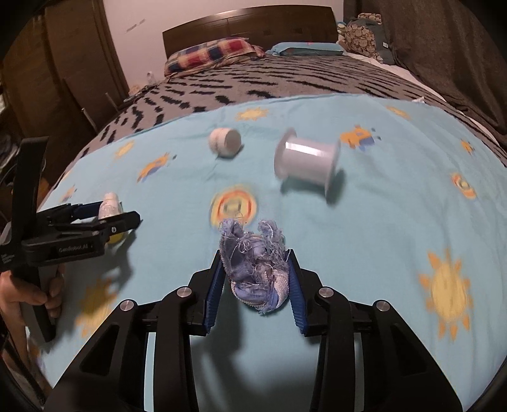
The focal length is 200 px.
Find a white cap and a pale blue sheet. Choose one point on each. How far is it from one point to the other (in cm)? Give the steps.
White cap: pixel (224, 142), depth ≈ 20.8 cm
Pale blue sheet: pixel (395, 206), depth ≈ 13.2 cm
Gap across the image ≈ 16.7 cm
Depth gap = 20.8 − 13.2 = 7.6 cm
Straight-line distance = √(gap across the image² + depth gap²) = √(16.7² + 7.6²) = 18.3 cm
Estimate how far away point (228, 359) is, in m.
0.087
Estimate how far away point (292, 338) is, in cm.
9.1
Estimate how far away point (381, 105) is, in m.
0.284
